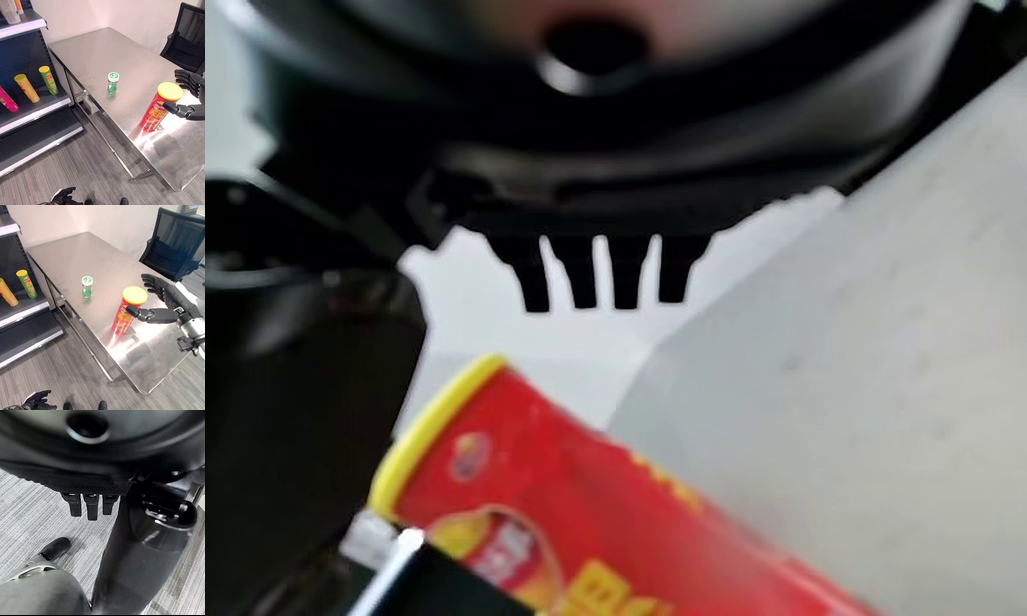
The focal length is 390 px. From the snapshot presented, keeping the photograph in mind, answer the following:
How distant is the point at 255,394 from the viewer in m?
0.050

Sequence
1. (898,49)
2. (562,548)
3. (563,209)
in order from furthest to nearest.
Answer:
(562,548) → (563,209) → (898,49)

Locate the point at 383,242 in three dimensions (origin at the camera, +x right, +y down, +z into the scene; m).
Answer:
(-0.037, -0.012, 0.061)

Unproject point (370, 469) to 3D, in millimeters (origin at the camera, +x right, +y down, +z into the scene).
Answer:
(-47, 29, 75)

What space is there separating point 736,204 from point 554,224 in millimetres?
33

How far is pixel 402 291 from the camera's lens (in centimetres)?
6.4

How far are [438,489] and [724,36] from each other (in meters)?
0.126

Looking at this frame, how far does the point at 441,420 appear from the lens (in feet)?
0.386

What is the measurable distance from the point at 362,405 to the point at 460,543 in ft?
0.232

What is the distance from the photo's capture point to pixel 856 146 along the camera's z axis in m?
0.054

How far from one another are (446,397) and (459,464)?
0.021 metres

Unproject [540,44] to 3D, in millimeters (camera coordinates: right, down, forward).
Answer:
(-9, -32, 45)

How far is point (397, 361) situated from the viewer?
0.224ft

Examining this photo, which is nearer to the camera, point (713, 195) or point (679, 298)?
point (713, 195)

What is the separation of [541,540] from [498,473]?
2.3cm

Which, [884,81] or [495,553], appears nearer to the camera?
[884,81]

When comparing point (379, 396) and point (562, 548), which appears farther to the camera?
point (562, 548)

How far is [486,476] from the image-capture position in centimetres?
11.7

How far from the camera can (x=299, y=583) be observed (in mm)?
73

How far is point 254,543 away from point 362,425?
22 mm

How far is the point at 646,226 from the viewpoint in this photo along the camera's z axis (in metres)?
0.077

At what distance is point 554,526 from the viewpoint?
0.379ft

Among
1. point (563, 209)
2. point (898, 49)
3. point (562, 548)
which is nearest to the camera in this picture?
point (898, 49)
